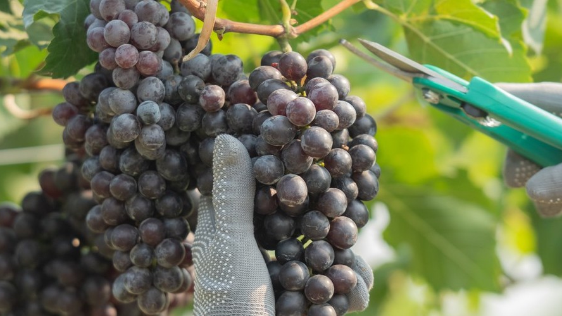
For the pruning shears versus the green grape leaf at (444, 239), the deeper object is the green grape leaf.
